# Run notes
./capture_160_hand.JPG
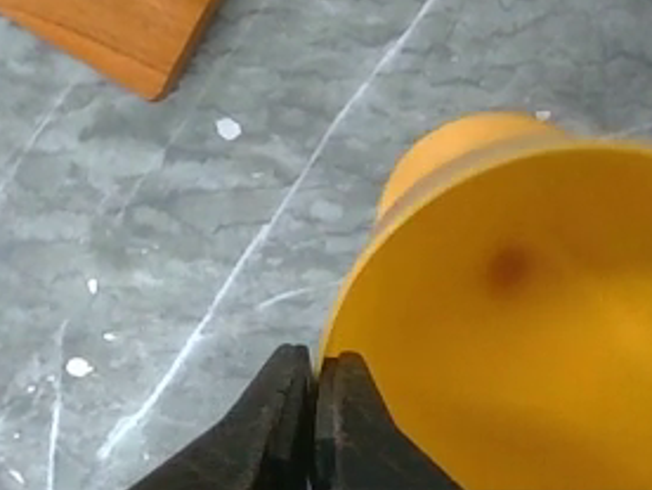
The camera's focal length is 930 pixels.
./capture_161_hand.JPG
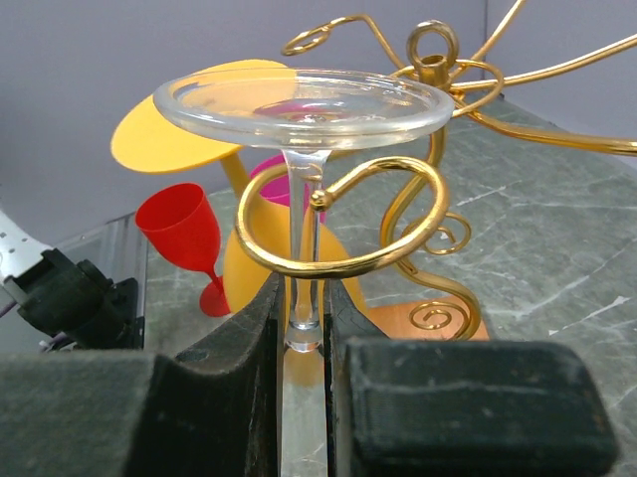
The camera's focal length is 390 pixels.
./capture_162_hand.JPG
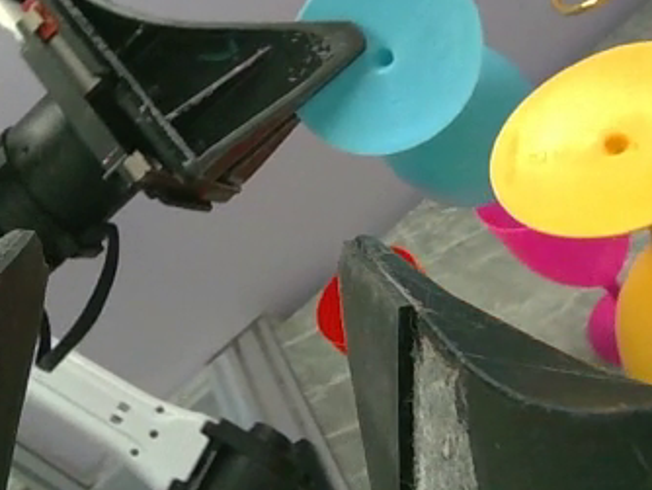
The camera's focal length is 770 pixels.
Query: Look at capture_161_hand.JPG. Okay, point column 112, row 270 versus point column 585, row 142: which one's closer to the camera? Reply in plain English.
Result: That's point column 585, row 142.
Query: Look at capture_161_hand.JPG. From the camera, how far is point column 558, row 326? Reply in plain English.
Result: It's about 40.9 cm away.
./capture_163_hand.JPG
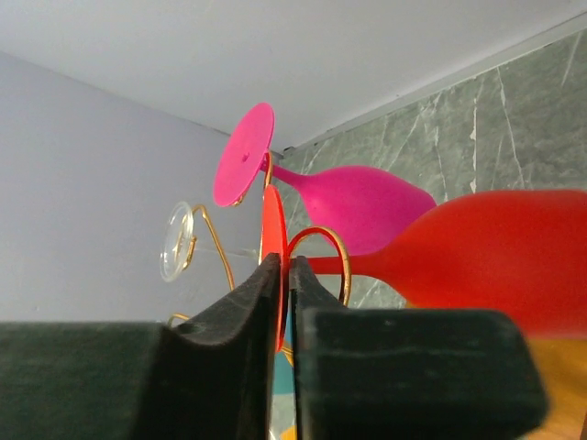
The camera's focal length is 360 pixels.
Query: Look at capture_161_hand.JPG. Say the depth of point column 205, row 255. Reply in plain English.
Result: The camera is 46.3 cm from point column 205, row 255.
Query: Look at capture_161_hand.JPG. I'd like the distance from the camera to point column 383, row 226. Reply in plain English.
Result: Around 22.6 cm.
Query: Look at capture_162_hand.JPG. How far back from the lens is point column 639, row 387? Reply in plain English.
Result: The depth is 7.8 cm.
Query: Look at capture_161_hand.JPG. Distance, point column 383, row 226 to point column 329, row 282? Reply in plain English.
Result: I get 10.1 cm.
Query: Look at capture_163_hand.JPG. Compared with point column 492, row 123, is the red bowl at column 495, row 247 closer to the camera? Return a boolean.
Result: true
